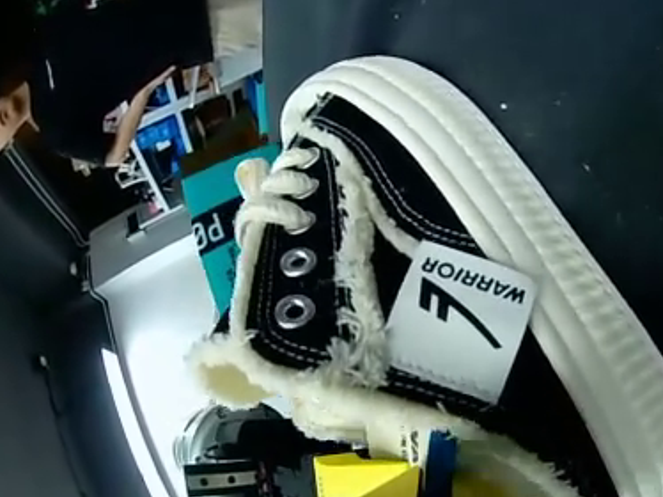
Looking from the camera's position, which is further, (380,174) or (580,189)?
(380,174)

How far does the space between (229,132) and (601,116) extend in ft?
7.443

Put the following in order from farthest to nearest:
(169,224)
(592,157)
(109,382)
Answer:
(169,224) → (109,382) → (592,157)

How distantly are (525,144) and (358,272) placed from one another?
0.230 ft

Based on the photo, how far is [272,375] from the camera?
0.298ft

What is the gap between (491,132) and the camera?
11.9cm

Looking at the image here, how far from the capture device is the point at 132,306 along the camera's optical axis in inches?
106.18

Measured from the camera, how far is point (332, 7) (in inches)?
8.64

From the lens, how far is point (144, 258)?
9.157 ft

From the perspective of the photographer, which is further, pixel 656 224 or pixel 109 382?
pixel 109 382

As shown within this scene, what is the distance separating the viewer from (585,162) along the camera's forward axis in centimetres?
8.8

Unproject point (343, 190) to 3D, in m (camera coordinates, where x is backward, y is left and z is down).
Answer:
(-0.128, -0.003, -0.020)

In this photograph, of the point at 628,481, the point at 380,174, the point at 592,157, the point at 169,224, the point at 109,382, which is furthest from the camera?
the point at 169,224

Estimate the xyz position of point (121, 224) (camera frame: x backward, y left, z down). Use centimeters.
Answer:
(-286.8, 183.3, -29.2)

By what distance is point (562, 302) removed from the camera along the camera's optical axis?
0.086m

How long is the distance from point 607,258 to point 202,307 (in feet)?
9.577

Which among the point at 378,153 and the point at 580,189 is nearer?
the point at 580,189

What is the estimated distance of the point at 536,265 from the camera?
3.68 inches

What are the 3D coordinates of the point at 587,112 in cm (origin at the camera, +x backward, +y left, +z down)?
(-8.2, -6.7, -4.2)

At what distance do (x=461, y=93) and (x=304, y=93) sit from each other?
0.078m

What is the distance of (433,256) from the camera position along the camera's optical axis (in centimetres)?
10.1

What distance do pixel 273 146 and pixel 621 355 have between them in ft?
1.606

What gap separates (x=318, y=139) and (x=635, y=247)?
0.395ft
